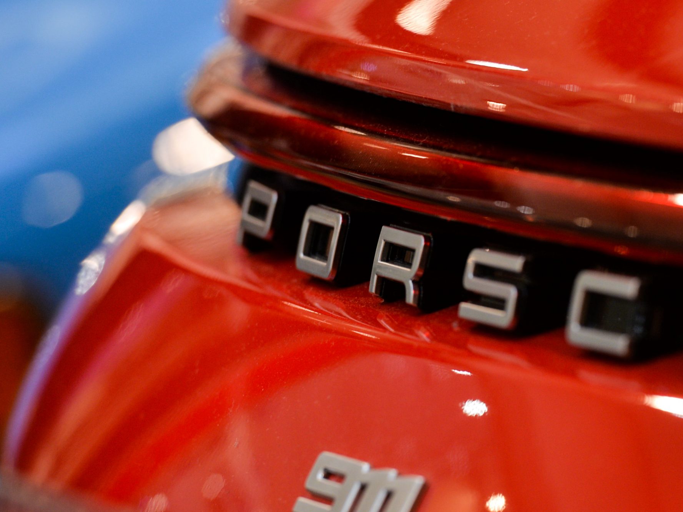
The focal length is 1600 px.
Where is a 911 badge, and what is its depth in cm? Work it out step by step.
Pixel: (359, 497)
Endpoints: (304, 486), (412, 508)
Size in pixels = √((412 - 304)² + (508 - 486)²) = 110 px
Physical size ≈ 5.8 cm
Depth = focal length · physical size / size in pixels = 1600 · 5.8 / 110 = 84.4 cm
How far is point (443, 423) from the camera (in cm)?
83.2
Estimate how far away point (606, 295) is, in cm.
79.9
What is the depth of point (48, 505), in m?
1.023
